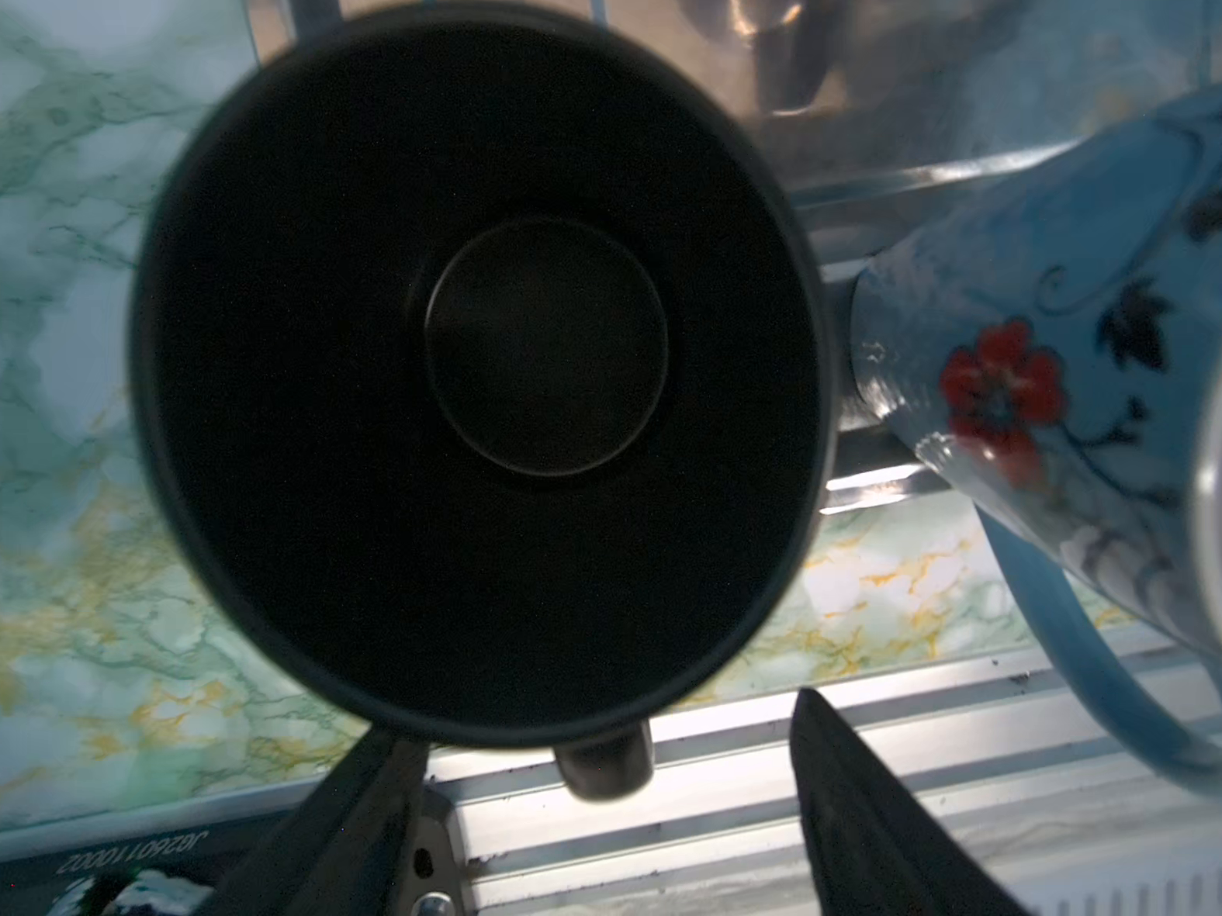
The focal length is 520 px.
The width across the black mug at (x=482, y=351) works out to 81 millimetres.
